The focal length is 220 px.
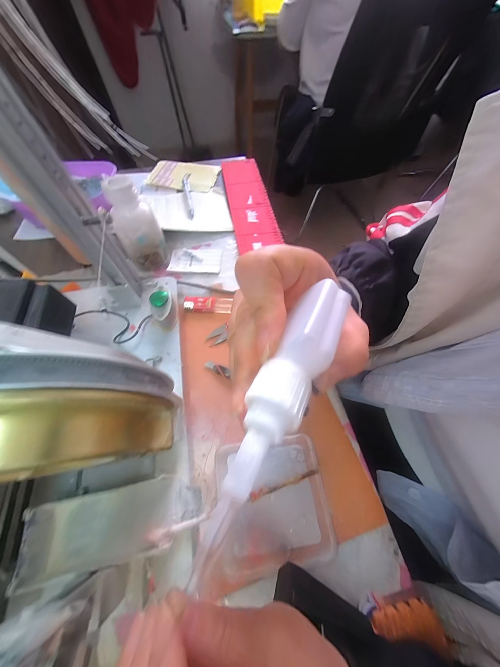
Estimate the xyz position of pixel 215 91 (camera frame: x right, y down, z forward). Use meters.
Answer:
(-0.198, -1.411, 1.268)

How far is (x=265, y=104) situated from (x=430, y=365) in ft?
5.857

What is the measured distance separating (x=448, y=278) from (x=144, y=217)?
360 mm

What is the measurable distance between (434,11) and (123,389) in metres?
1.177

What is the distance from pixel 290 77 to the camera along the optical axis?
117.7 cm

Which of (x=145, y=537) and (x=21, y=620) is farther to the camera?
(x=145, y=537)

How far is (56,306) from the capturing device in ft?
0.711

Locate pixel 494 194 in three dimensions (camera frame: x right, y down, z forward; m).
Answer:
(0.145, -0.082, 0.129)

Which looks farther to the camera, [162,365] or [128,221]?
[128,221]

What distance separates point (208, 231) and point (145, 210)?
117 millimetres

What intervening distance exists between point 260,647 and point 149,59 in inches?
72.11

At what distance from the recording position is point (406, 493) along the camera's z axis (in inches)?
10.94

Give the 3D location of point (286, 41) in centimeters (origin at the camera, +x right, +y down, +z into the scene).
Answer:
(13.3, -106.0, 78.9)

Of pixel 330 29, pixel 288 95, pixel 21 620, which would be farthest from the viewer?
pixel 288 95

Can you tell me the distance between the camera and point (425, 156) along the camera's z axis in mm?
1544

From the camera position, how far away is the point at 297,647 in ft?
0.344

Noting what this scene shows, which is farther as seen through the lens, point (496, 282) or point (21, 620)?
point (496, 282)

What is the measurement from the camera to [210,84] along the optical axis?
1233 millimetres

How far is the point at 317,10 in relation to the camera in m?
0.678

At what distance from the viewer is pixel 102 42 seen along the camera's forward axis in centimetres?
104.7

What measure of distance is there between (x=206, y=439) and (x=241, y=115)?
1.910 meters

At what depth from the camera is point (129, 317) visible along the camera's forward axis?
30.9 cm

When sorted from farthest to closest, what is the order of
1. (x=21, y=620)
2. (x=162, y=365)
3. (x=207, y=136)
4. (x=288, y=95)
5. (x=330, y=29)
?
(x=207, y=136) → (x=288, y=95) → (x=330, y=29) → (x=162, y=365) → (x=21, y=620)
